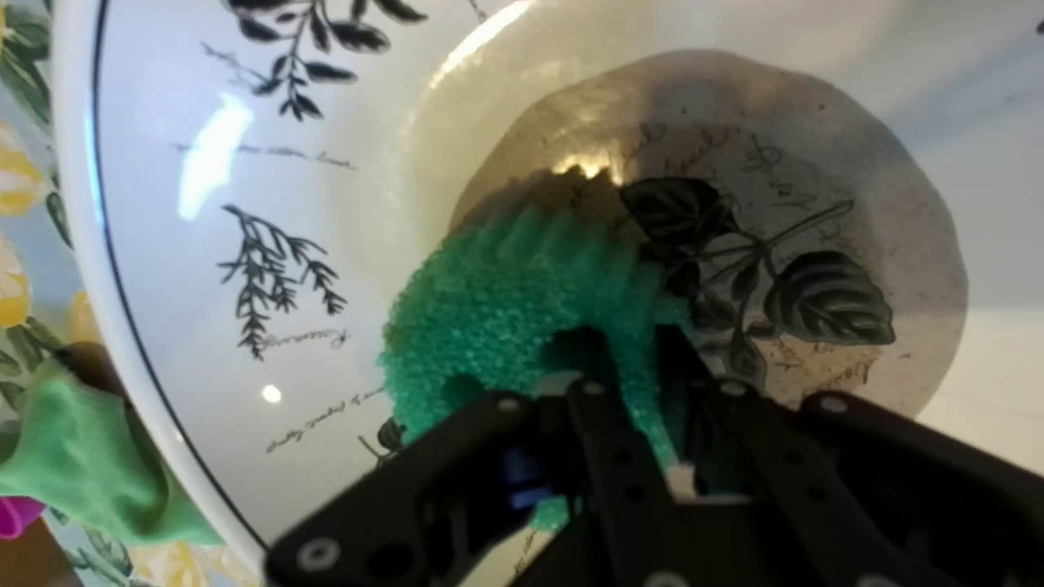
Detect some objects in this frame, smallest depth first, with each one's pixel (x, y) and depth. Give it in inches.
white ceramic bowl: [849, 191]; 6.1 in
green cloth: [78, 450]; 12.5 in

